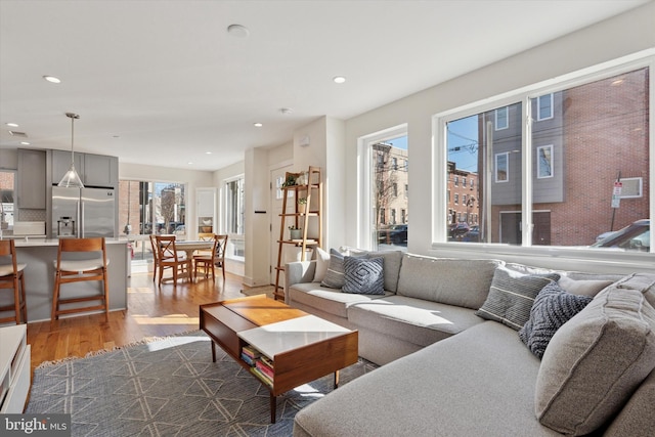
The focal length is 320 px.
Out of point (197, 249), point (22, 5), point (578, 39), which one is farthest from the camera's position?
point (197, 249)

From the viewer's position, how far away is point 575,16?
2113 mm

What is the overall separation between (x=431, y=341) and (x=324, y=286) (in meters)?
1.40

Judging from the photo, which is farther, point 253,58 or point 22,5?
point 253,58

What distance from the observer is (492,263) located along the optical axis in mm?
2473

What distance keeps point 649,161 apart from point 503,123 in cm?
105

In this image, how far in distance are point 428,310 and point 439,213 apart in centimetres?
119

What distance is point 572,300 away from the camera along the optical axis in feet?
5.23

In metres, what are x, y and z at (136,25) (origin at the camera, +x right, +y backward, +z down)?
(-1.28, -2.13, -1.30)

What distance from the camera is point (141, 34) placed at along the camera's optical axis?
2.23m

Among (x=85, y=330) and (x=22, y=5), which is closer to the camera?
(x=22, y=5)

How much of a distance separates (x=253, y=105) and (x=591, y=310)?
11.5 ft

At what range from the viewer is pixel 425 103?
3275mm

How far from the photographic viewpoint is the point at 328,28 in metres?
2.21

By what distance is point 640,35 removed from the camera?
6.66 feet

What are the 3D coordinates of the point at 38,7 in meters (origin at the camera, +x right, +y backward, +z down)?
(-1.78, -1.94, -1.30)

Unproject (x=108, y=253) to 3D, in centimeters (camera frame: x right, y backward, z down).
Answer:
(-275, -399, 44)

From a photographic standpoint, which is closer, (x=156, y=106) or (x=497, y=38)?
(x=497, y=38)

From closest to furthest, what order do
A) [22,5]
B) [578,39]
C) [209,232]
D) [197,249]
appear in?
1. [22,5]
2. [578,39]
3. [197,249]
4. [209,232]

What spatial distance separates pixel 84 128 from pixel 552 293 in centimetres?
561

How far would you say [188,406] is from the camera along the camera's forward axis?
194 cm

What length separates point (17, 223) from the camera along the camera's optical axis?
530 cm

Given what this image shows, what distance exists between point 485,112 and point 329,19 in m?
1.72
